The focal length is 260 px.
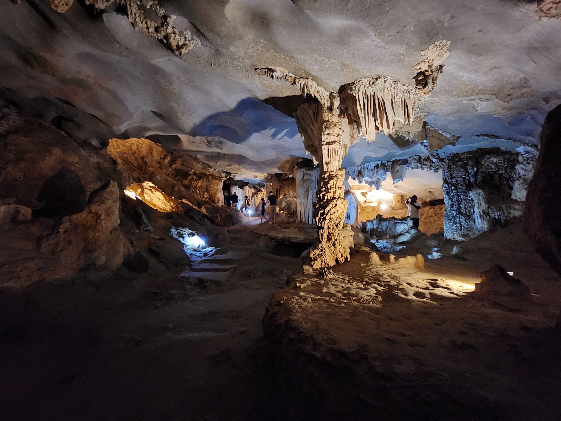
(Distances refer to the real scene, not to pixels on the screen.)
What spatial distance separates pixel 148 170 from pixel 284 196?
7.97 meters

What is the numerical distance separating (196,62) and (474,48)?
17.0 ft

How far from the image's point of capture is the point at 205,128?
860 cm

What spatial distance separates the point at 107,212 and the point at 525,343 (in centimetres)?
753

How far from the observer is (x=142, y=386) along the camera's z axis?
2.97 meters

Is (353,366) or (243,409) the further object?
(243,409)

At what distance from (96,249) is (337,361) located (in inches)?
233

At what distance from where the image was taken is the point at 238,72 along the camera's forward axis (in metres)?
5.64

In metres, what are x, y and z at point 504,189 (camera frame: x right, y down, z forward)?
(8.96, -0.86, 10.30)

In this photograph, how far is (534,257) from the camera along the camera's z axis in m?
7.33

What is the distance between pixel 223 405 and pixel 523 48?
679 cm

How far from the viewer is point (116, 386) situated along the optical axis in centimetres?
296

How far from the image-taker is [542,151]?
2.06m

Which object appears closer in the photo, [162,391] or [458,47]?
[162,391]

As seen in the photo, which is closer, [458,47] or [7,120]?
[458,47]

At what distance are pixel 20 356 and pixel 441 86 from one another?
8737 millimetres

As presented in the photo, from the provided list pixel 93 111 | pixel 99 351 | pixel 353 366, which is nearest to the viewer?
pixel 353 366

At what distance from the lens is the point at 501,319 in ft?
9.37

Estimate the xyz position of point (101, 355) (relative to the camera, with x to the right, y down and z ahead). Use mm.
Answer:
(-2525, 2040, 3635)

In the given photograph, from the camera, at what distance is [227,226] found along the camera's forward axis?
1561 cm

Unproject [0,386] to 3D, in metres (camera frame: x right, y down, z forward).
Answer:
(-3.09, 1.94, 2.84)

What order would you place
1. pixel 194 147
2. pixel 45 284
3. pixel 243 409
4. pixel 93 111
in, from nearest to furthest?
pixel 243 409 < pixel 45 284 < pixel 93 111 < pixel 194 147

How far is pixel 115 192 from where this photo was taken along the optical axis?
6.61m
